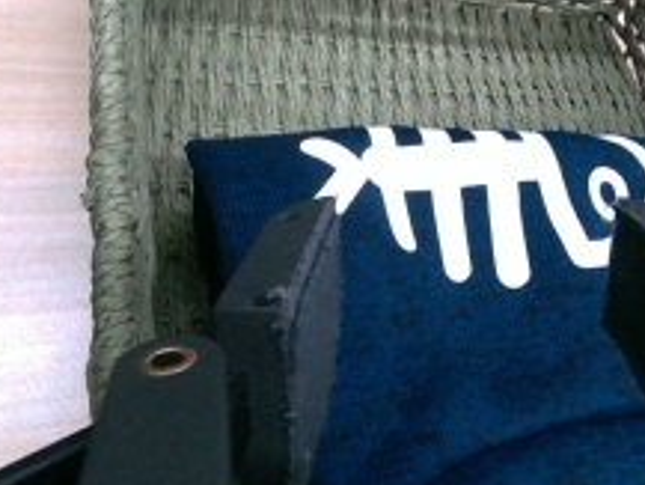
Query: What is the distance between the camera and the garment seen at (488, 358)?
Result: Approximately 191 mm
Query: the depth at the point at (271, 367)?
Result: Approximately 78 mm
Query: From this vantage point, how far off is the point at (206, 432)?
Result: Approximately 61 mm
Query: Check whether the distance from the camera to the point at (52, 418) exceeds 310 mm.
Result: Nope
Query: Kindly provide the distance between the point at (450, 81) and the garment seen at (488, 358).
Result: Approximately 162 mm
